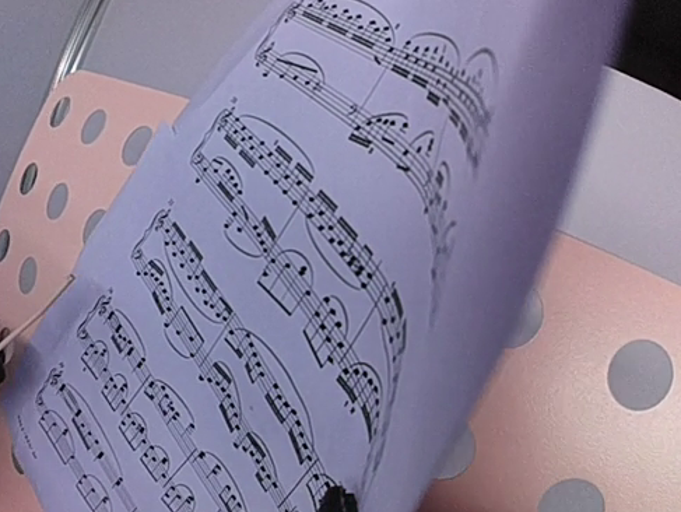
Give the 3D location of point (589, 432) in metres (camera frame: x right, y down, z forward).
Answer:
(0.068, 0.048, 0.112)

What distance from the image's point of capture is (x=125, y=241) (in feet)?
0.593

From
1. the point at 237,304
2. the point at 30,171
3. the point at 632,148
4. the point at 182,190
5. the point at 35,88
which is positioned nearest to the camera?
the point at 237,304

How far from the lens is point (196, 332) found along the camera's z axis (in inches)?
5.77

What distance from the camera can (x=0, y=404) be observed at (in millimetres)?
206

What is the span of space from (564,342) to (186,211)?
0.433 feet

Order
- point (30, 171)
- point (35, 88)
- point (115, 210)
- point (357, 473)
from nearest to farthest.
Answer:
point (357, 473)
point (115, 210)
point (30, 171)
point (35, 88)

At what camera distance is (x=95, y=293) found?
7.16 inches

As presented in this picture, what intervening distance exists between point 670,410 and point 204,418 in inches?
5.31

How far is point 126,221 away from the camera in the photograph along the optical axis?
0.185 m

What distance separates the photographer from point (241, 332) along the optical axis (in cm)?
13.8

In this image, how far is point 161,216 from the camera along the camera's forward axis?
0.569 ft

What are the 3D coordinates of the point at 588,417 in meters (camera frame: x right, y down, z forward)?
(0.067, 0.044, 0.113)

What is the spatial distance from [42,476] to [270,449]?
14.7 centimetres

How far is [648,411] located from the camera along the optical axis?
0.349ft

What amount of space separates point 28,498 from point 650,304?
28.1 cm

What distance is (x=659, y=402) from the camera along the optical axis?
0.106m

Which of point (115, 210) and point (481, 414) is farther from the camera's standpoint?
point (115, 210)

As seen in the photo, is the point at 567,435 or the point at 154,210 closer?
the point at 567,435

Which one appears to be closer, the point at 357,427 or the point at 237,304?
the point at 357,427

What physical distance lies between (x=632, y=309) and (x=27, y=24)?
2.663 ft

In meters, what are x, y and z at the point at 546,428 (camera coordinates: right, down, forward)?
(0.056, 0.047, 0.116)

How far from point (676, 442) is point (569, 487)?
0.033m
